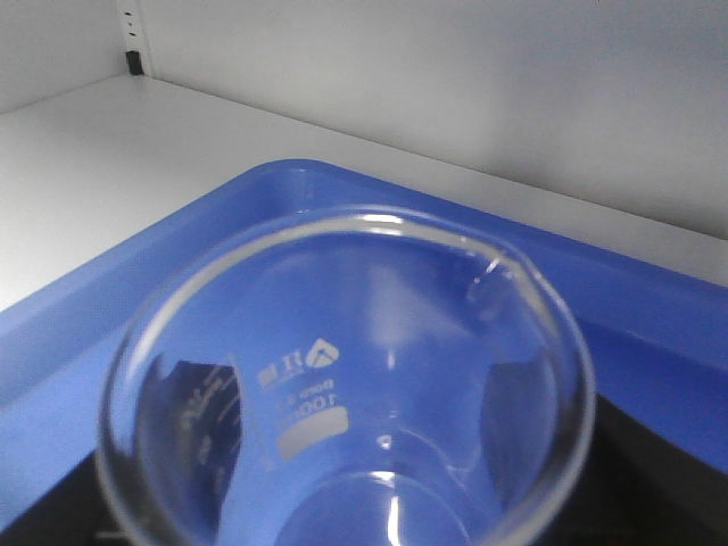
| more distant of the spot at 569,355 / the spot at 349,347 | the spot at 349,347 |
| depth of the spot at 433,291 | 10 centimetres |
| range offset the spot at 672,200 behind the spot at 702,415 | 12 centimetres |
| the spot at 323,211 z-depth | 35 centimetres |
| 3D distance between the spot at 569,355 and the spot at 474,487 | 4 centimetres |
| 3D distance between the spot at 672,200 and the spot at 702,415 | 17 centimetres |
| the spot at 474,487 camera range | 11 centimetres |
